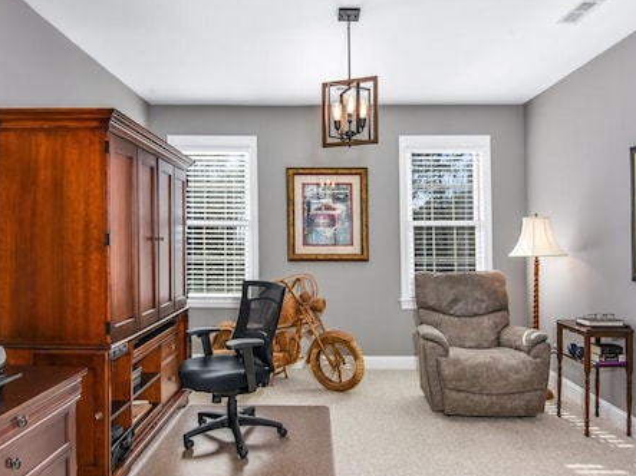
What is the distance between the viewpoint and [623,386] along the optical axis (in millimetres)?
3508

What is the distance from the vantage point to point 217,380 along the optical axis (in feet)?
9.79

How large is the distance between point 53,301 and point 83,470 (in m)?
0.89

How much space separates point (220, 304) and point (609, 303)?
342 cm

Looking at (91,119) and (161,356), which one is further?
(161,356)

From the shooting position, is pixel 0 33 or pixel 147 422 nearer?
pixel 0 33

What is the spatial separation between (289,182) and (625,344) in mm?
3174

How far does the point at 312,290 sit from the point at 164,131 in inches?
88.4

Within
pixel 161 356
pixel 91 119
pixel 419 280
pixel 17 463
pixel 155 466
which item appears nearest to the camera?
pixel 17 463

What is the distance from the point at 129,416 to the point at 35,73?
84.6 inches

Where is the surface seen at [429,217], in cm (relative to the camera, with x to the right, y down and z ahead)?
(117, -22, 515)

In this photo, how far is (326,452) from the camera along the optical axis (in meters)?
3.11

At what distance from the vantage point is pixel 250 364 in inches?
120

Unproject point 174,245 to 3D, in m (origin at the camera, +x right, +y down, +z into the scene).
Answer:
(-1.09, 0.06, 3.66)

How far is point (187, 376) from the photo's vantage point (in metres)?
3.09

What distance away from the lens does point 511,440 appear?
10.8ft

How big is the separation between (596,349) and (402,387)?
163 cm

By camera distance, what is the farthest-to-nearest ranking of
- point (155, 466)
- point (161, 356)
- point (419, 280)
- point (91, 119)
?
1. point (419, 280)
2. point (161, 356)
3. point (155, 466)
4. point (91, 119)

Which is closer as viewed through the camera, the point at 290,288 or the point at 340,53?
the point at 340,53

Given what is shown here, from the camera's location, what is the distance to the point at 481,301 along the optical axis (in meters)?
4.20

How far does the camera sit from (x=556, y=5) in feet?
9.69

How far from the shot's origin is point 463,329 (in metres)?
4.14

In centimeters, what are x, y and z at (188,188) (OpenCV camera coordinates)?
(-136, -52, 508)
